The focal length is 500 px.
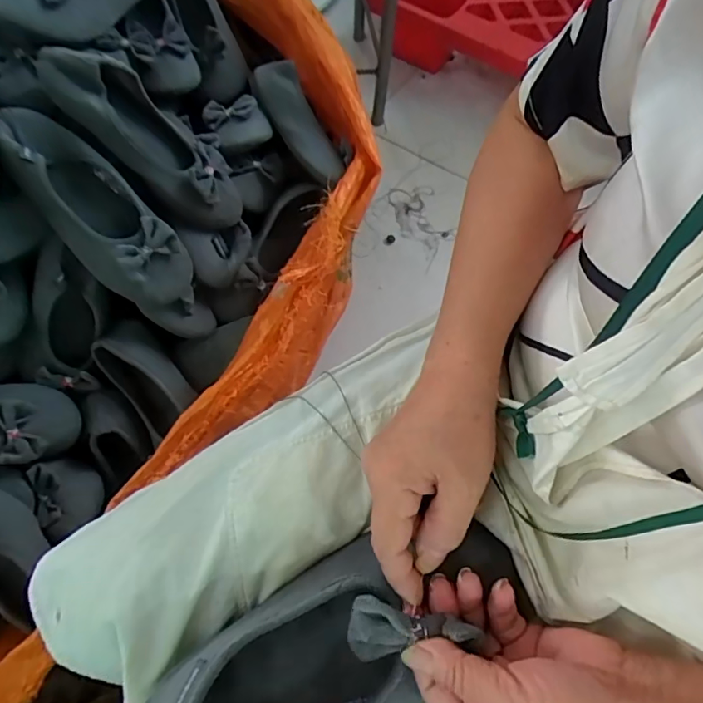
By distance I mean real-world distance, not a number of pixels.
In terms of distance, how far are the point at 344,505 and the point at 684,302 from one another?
0.791 ft

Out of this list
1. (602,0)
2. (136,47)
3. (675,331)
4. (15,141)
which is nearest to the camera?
(675,331)

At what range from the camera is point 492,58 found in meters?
1.23

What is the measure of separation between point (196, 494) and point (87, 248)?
344 mm

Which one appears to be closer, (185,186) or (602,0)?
(602,0)

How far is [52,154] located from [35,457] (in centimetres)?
34.4

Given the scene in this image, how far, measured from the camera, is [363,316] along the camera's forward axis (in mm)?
936

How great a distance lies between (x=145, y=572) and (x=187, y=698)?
0.261ft

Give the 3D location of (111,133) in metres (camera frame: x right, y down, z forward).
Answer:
(-0.258, -0.235, 0.534)

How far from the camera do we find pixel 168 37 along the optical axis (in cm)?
69.9

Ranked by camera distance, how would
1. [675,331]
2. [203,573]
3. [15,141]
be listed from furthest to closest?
[15,141], [203,573], [675,331]

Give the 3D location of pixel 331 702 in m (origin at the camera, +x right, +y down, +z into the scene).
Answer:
(-0.012, 0.214, 0.303)

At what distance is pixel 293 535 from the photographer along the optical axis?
1.060 feet

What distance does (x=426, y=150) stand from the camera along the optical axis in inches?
43.91

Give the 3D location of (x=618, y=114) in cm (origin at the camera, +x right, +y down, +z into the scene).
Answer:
(14.2, -12.6, 26.3)

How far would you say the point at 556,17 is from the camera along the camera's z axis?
1175mm

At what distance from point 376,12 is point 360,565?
1414 mm

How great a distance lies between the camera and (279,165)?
2.341ft

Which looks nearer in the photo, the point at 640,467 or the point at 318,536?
the point at 640,467

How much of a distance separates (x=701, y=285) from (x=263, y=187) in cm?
62.1

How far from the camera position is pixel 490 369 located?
0.29 meters

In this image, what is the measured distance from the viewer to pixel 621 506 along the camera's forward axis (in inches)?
8.84
